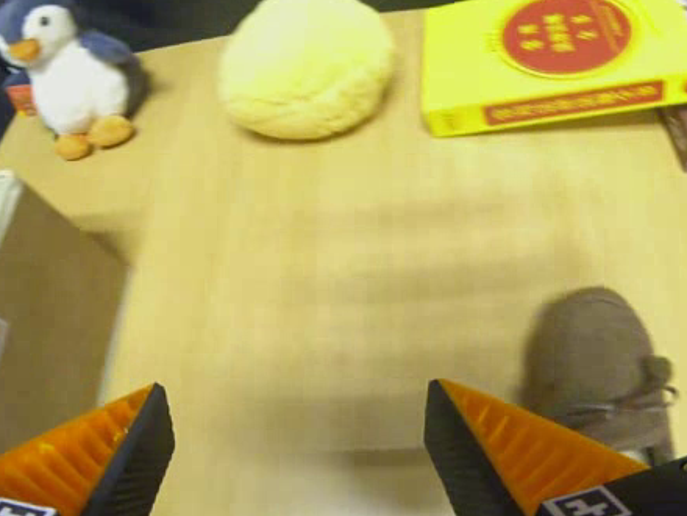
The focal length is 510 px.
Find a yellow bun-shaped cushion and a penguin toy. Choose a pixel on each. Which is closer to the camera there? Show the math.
Yellow bun-shaped cushion: at (303, 69), depth ~ 41.6 cm
Penguin toy: at (81, 66), depth ~ 51.6 cm
Compare the depths: 41.6 < 51.6
Answer: yellow bun-shaped cushion
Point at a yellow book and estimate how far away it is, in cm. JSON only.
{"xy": [561, 50], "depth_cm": 39.6}
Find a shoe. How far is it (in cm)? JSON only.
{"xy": [601, 390], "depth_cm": 22.4}
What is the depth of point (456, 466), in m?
0.108
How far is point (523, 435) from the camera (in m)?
0.103
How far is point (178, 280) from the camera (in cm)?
43.2
